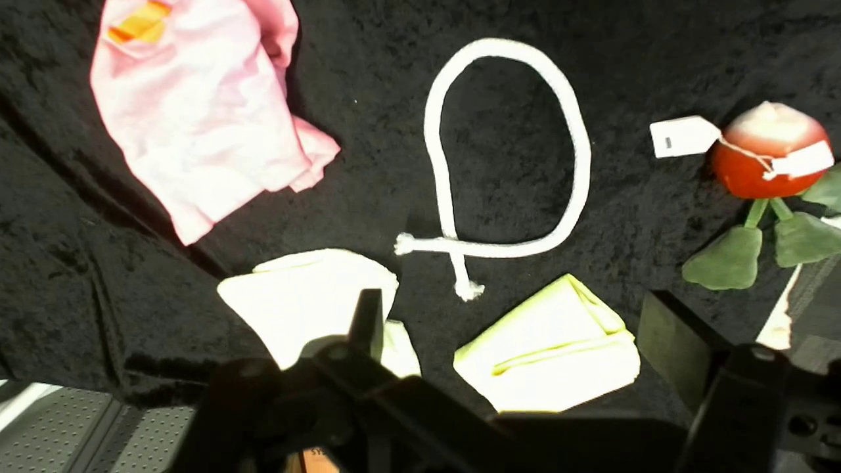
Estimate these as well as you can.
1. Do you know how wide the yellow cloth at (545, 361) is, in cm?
17.7 cm
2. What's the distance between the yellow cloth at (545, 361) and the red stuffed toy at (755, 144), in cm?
28.9 cm
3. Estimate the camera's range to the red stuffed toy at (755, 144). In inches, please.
14.7 in
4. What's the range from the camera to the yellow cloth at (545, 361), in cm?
53.1 cm
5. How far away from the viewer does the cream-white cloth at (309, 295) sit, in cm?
53.6 cm
